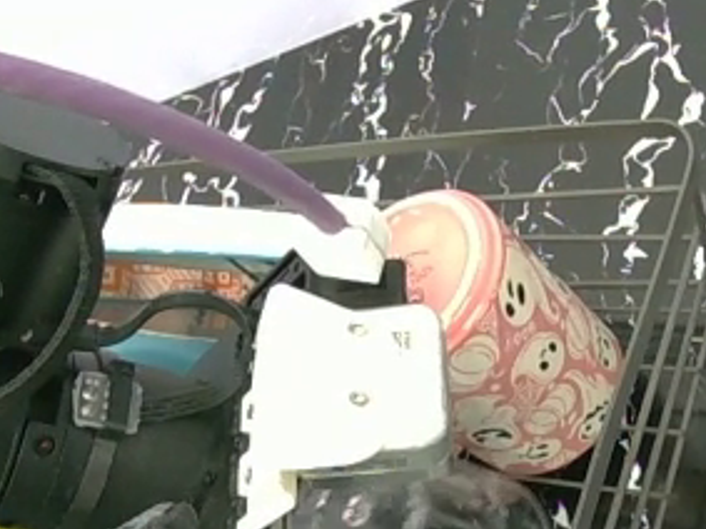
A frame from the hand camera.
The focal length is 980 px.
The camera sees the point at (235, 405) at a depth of 305 millimetres.
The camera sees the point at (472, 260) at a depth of 372 millimetres.
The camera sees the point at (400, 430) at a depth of 237 millimetres.
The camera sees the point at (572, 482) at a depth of 445 millimetres.
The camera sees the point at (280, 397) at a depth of 248 millimetres.
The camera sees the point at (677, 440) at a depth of 436 millimetres.
